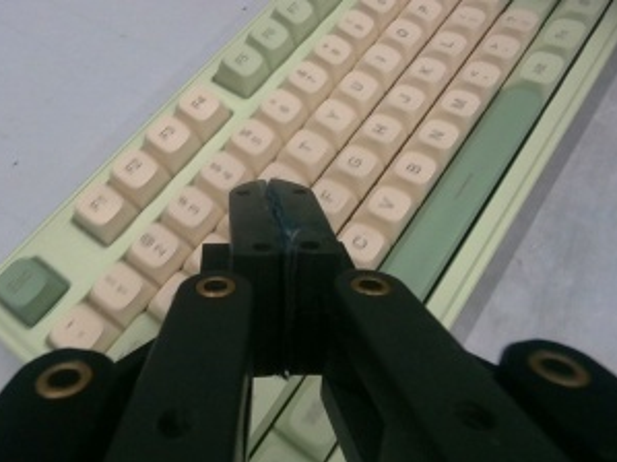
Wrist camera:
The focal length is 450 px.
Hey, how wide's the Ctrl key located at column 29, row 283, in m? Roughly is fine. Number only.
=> 0.02
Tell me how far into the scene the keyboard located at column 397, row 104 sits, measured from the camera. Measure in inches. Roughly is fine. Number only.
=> 7
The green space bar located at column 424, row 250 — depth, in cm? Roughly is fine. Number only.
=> 15
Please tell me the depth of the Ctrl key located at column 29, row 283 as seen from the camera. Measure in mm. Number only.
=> 150
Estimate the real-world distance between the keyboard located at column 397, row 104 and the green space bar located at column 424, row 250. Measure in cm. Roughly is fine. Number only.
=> 6
